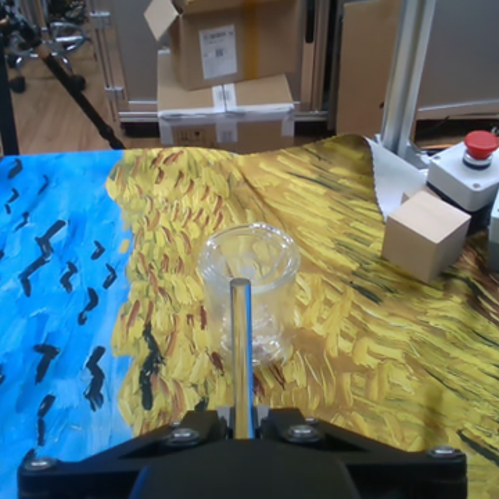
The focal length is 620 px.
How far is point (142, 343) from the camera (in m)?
0.59
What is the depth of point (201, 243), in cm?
68.6
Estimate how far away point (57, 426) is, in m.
0.52
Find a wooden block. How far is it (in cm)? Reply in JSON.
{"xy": [426, 226], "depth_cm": 61.5}
